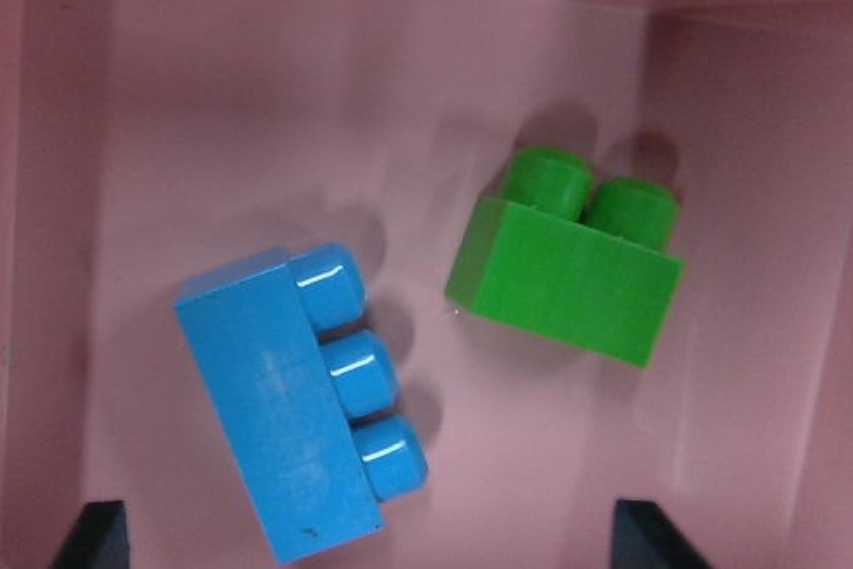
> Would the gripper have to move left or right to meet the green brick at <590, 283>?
Right
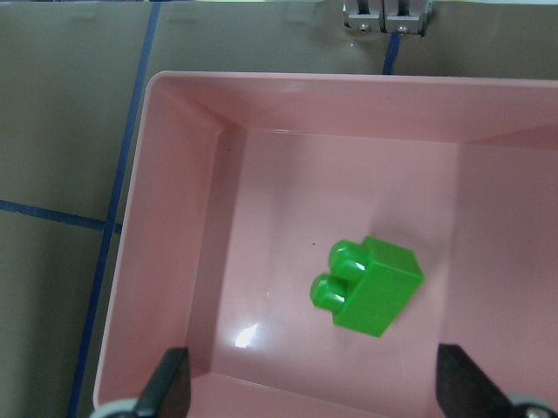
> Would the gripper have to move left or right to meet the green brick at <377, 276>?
Right
